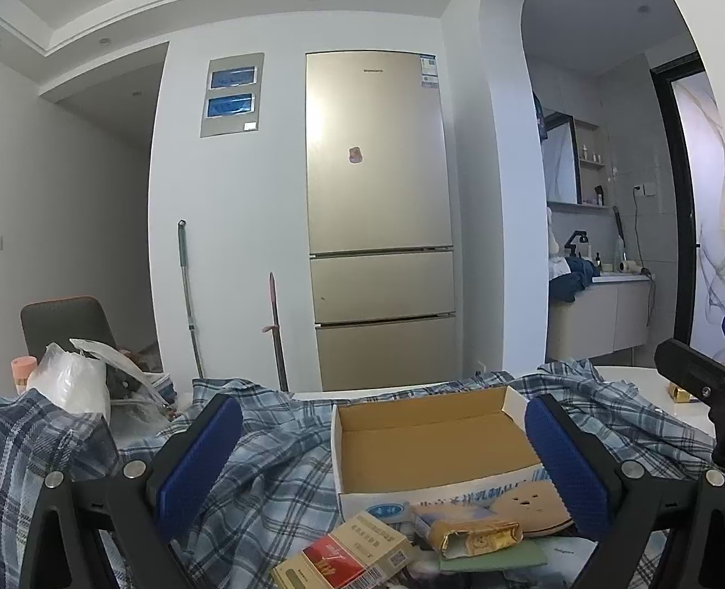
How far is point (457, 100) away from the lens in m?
1.592

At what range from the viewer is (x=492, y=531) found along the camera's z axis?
17.4cm

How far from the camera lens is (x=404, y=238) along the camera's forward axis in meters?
1.204

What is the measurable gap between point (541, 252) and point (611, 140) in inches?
53.12

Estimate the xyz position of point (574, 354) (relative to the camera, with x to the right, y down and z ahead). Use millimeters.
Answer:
(1029, 295, 1415)

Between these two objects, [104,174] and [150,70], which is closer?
[150,70]

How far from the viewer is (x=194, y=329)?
165.2 cm

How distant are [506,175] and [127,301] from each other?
3.425 meters

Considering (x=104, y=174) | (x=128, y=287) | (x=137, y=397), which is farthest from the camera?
(x=128, y=287)

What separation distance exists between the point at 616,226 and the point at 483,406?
2.163 meters

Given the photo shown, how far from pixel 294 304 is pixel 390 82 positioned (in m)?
1.121

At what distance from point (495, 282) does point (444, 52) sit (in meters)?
1.424

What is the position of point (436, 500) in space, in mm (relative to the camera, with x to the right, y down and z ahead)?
(60, 173, 243)

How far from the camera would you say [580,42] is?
1.357 meters

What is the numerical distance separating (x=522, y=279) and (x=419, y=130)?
29.65 inches

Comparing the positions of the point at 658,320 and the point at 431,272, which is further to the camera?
the point at 658,320

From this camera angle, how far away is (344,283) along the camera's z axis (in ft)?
3.935

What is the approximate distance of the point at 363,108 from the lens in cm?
113.1

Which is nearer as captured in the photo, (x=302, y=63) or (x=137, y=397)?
(x=137, y=397)

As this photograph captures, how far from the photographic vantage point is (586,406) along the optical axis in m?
0.366

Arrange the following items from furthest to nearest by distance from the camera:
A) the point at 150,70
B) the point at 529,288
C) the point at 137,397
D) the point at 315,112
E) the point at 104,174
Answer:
the point at 104,174, the point at 150,70, the point at 529,288, the point at 315,112, the point at 137,397

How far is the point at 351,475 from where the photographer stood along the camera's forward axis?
0.322 meters

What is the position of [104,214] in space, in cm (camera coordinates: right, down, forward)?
(-246.7, -75.6, 248.9)
